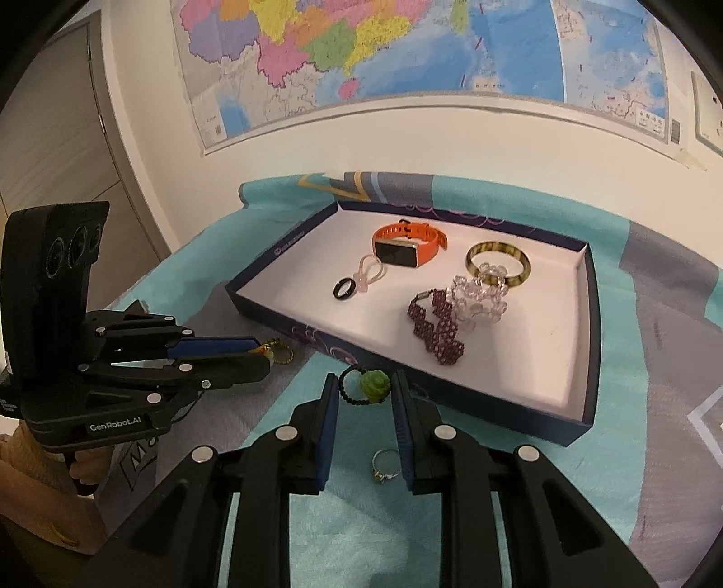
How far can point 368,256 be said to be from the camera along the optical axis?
27.8 cm

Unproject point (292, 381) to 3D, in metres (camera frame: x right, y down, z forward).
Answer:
(-0.051, 0.049, 0.190)

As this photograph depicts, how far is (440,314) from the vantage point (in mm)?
198

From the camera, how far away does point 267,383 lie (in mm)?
193

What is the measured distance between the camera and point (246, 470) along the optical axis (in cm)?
6.1

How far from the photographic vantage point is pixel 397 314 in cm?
21.6

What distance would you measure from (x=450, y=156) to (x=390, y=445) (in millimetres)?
323

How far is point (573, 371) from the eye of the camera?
14.7 centimetres

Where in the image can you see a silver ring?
(384, 466)

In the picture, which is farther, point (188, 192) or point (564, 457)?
point (188, 192)

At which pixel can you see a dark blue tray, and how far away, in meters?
(584, 326), 0.161 meters

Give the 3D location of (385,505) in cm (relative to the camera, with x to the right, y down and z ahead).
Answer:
(1.2, 10.1, 12.1)

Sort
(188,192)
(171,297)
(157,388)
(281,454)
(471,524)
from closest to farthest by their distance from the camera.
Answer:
(471,524) < (281,454) < (157,388) < (171,297) < (188,192)

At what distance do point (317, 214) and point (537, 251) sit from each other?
9.82 inches

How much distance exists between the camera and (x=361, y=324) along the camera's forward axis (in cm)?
21.6

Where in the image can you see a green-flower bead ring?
(374, 383)

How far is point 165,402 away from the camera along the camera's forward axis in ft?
0.306

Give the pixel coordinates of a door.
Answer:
(54, 149)

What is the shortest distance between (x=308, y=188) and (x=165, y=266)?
0.956 ft

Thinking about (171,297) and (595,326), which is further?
(171,297)

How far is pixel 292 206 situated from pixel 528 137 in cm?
39.8
